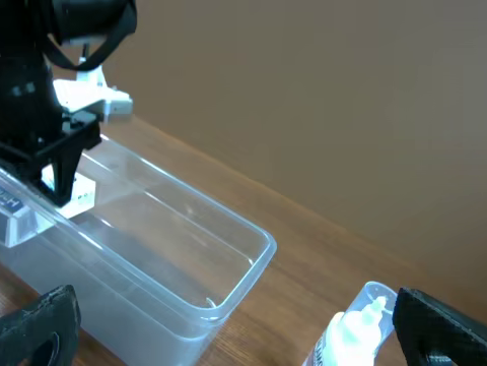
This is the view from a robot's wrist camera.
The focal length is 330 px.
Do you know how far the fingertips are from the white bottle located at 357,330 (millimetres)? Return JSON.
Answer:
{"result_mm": 160}
